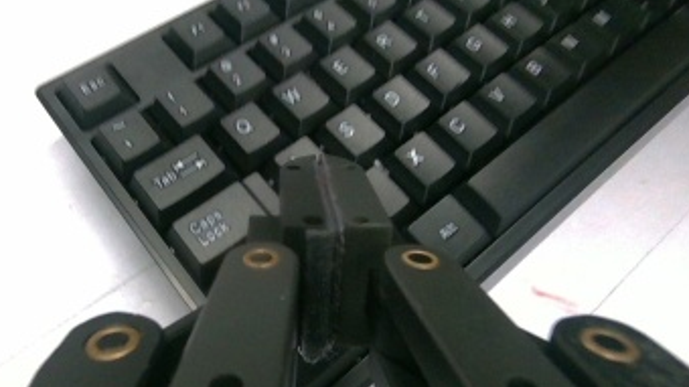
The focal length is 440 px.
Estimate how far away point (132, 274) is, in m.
0.129
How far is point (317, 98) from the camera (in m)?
0.132
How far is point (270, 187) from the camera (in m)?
0.122
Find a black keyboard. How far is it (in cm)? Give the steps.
Location: (483, 94)
Endpoints: (86, 160), (671, 106)
Size in pixels = sqrt((671 - 86)**2 + (160 - 106)**2) = 587 px
True size ~ 18.5 cm
Depth = focal length * true size / size in pixels = 440 * 18.5 / 587 = 13.9 cm
